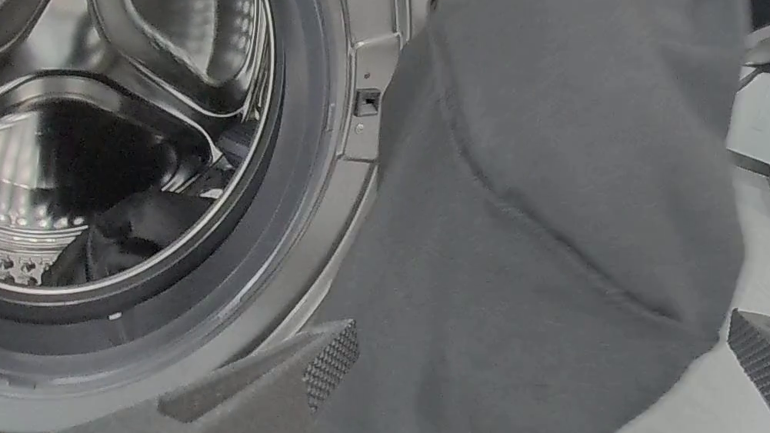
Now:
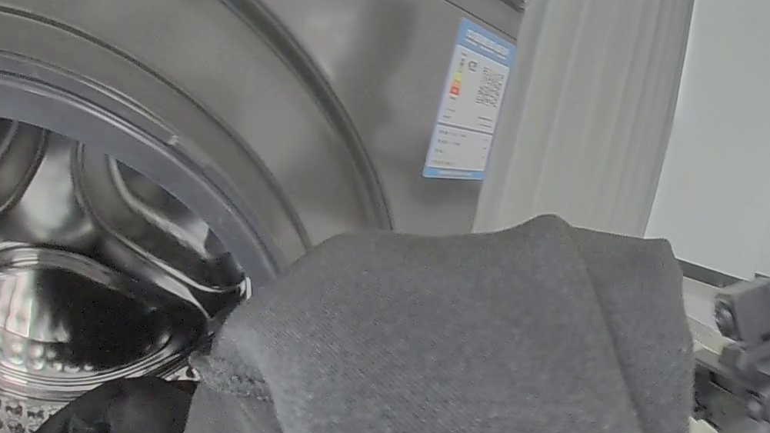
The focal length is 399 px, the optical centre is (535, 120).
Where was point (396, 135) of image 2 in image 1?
out of view
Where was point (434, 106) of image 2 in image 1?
out of view
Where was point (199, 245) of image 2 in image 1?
[203, 70]
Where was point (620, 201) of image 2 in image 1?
hidden
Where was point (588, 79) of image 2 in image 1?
out of view
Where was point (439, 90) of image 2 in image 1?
out of view
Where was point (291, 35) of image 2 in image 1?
out of view
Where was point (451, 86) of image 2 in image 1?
out of view
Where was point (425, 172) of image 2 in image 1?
out of view
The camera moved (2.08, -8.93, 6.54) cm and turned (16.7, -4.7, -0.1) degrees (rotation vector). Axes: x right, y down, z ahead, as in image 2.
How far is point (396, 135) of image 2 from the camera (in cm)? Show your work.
Match in image 1: out of view, so can't triangulate
Estimated depth ≈ 23.4 cm
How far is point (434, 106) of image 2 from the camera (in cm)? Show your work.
Match in image 1: out of view, so can't triangulate
Estimated depth ≈ 25.4 cm
